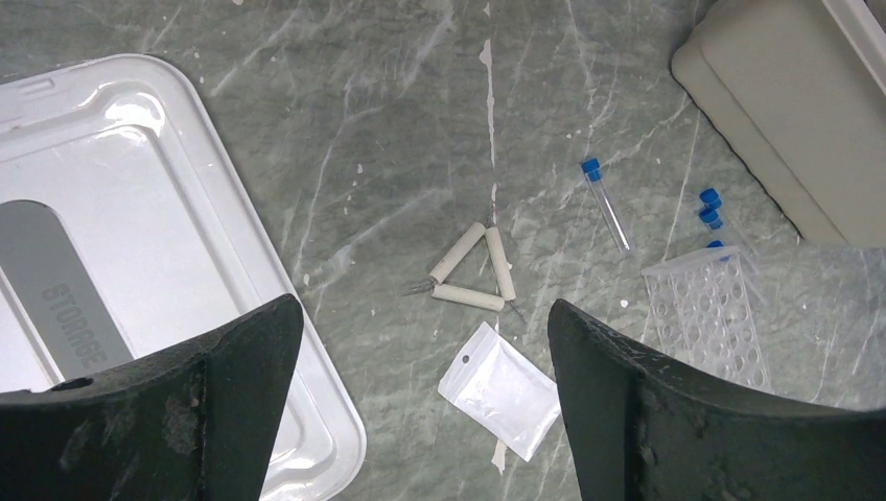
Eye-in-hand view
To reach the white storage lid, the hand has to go left.
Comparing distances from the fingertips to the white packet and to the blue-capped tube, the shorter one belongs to the white packet.
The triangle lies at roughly 13.1 inches from the camera.
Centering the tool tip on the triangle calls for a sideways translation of 1.2 inches to the right.
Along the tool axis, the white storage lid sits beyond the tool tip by 3.8 inches.
